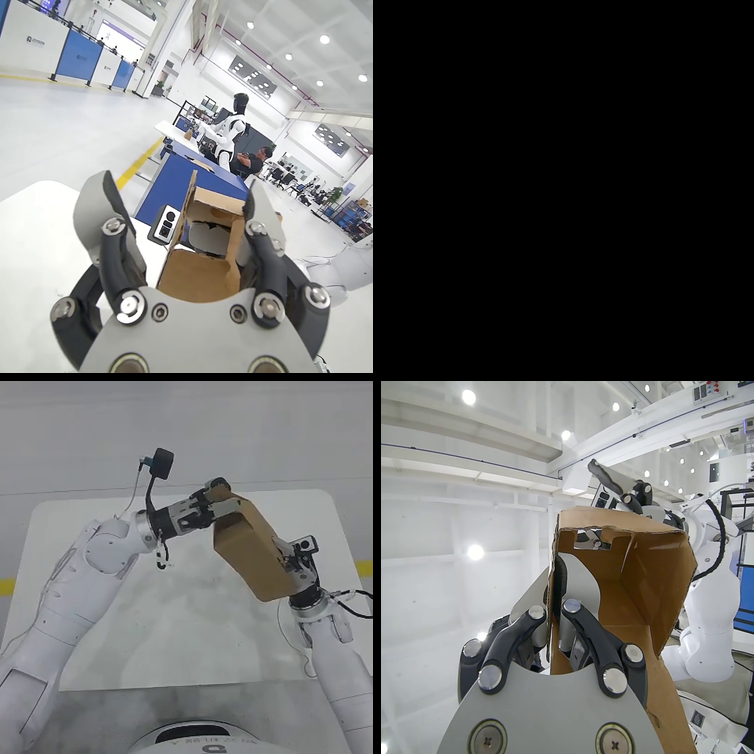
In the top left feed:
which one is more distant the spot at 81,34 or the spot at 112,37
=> spot at 112,37
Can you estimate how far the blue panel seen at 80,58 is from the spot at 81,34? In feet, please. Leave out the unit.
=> 1.6
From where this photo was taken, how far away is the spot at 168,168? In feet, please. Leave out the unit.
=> 3.6
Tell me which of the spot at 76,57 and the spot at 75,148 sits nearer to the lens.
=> spot at 75,148
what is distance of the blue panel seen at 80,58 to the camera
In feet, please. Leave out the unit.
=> 12.9
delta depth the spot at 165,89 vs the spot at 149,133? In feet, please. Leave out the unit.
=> 12.5
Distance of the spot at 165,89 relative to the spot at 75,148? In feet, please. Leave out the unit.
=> 22.9
